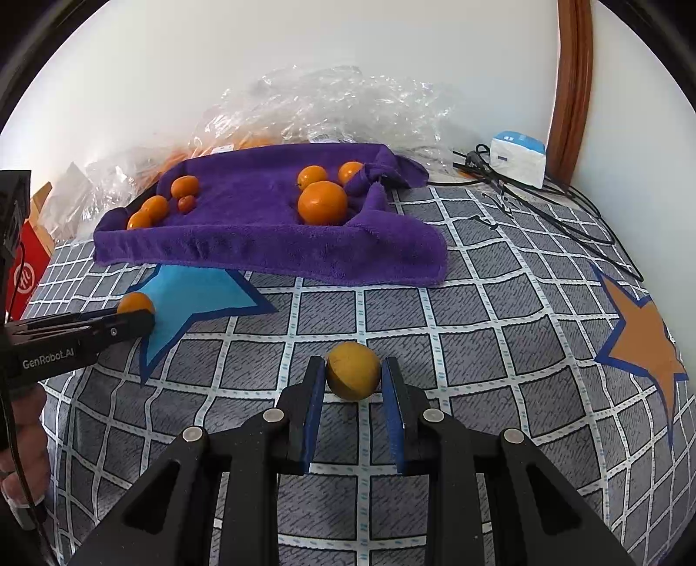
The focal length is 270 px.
**Identify whichever of the point at (465, 214) and the smaller yellowish fruit @ (353, 370) lies farther from the camera.**
the point at (465, 214)

**In terms of depth, which comes first from the camera: the point at (358, 523) or the point at (471, 283)?**
the point at (358, 523)

**Is it the point at (487, 387) or the point at (395, 341) that's farther from the camera?**
the point at (395, 341)

